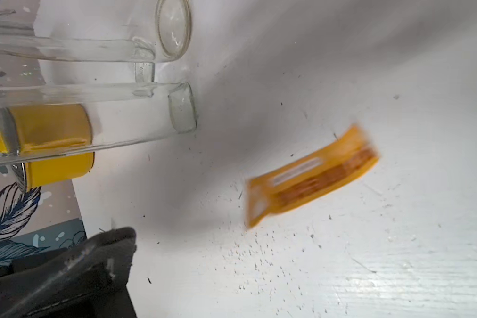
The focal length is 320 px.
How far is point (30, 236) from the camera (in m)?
0.775
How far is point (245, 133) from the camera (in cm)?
30.1
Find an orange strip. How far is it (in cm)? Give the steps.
Pixel: (312, 175)
Endpoints: (297, 160), (317, 198)
Size in pixels = sqrt((317 - 297)^2 + (198 - 160)^2) = 43 px
Physical size: about 3.3 cm
Distance = focal length * physical size / size in pixels = 320 * 3.3 / 43 = 24.6 cm
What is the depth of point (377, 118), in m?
0.207
